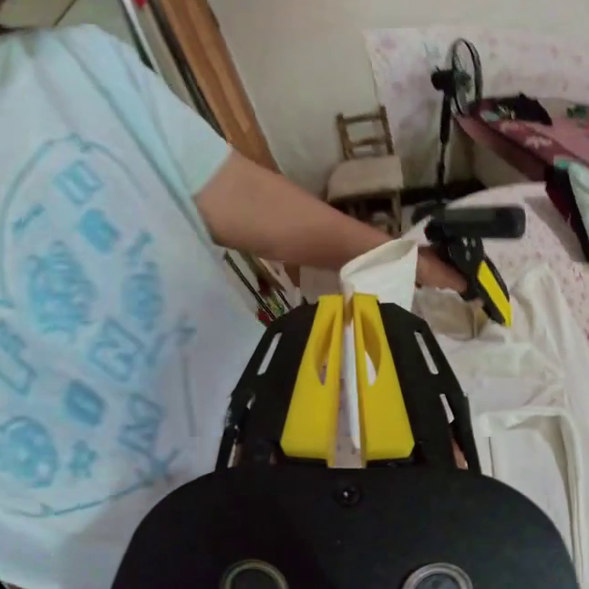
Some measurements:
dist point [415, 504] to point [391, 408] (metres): 0.029
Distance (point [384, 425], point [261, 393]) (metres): 0.038
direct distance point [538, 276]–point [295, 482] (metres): 0.642
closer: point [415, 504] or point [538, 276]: point [415, 504]
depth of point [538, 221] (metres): 0.474
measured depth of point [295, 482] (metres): 0.047
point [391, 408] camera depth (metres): 0.065
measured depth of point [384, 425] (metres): 0.061
